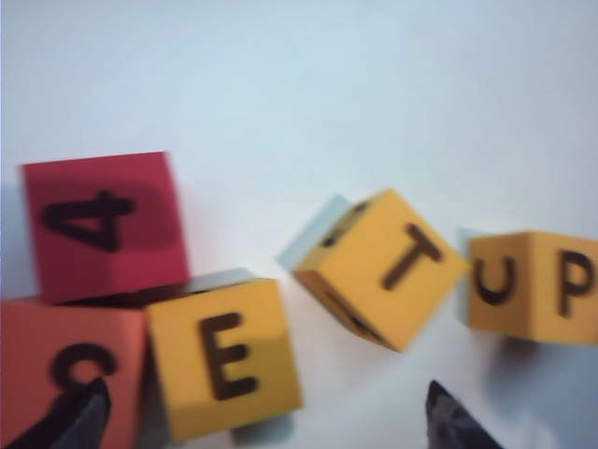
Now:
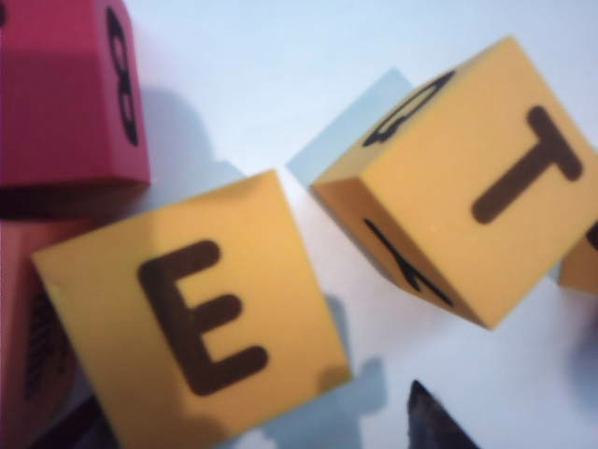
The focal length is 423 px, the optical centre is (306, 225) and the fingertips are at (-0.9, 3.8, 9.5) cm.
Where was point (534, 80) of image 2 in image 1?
[407, 210]
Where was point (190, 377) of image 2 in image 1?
[214, 388]
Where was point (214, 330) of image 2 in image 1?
[229, 363]
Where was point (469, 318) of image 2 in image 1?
[389, 347]
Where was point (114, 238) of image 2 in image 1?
[184, 308]
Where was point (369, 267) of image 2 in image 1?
[334, 323]
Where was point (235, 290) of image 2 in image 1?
[245, 342]
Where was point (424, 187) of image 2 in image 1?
[353, 273]
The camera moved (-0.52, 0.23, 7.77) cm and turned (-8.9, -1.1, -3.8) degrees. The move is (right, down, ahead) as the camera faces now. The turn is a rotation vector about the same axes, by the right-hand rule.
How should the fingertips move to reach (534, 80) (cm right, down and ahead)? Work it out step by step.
In image 1: (407, 210)
Lens distortion: small
With the camera's turn undone = (407, 210) rotated by (8.9, 1.1, 3.8) degrees = (420, 150)
Shift in x = 420 - 534 = -114 px
Pixels from centre = 420 - 306 = 114 px
Depth = (focal length * move right - pixels from centre * move ahead) / shift = (423 * (-0.52) - 114 * 7.77) / (-114) = (-219.96 - 885.78) / (-114) = -1105.74 / (-114) = 9.7 cm
Right of the camera = (x - centre x) * depth / focal length = (534 - 306) * 9.7 / 423 = 5.2 cm
Down from the camera = (y - centre y) * depth / focal length = (80 - 225) * 9.7 / 423 = -3.3 cm
From the fingertips = (right, down, depth) - fingertips = (5.2, -3.3, 9.7) - (-0.9, 3.8, 9.5) = (6.1, -7.1, 0.2) cm
Between the fingers? no
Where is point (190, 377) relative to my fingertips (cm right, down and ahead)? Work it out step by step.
In image 1: (214, 388)
Lens distortion: small
With the camera's turn undone = (214, 388) rotated by (8.9, 1.1, 3.8) degrees = (218, 310)
Shift in y = 310 - 377 = -67 px
Pixels from centre = 310 - 225 = 85 px
Depth = (focal length * move down - pixels from centre * move ahead) / shift = (423 * 0.23 - 85 * 7.77) / (-67) = (97.29 - 660.45) / (-67) = -563.16 / (-67) = 8.4 cm
Right of the camera = (x - centre x) * depth / focal length = (190 - 306) * 8.4 / 423 = -2.3 cm
Down from the camera = (y - centre y) * depth / focal length = (377 - 225) * 8.4 / 423 = 3.0 cm
From the fingertips = (right, down, depth) - fingertips = (-2.3, 3.0, 8.4) - (-0.9, 3.8, 9.5) = (-1.4, -0.8, -1.1) cm
Between the fingers? maybe
